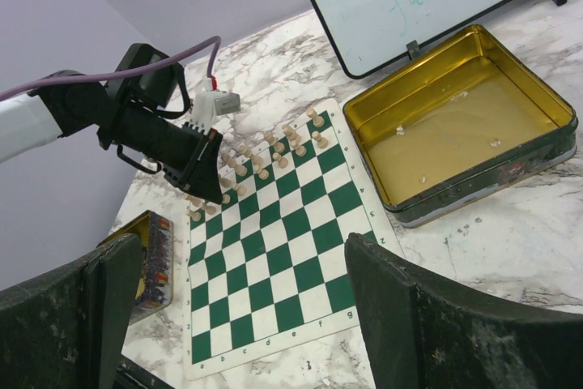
Taken left-right from the claw, the beige pawn @ 317,121 is located 10 cm to the right.
Measured left/right from the fingertips, the board @ 268,295 sits 2 cm to the right.
The distance from the camera to the board @ 268,295 is 46 cm.
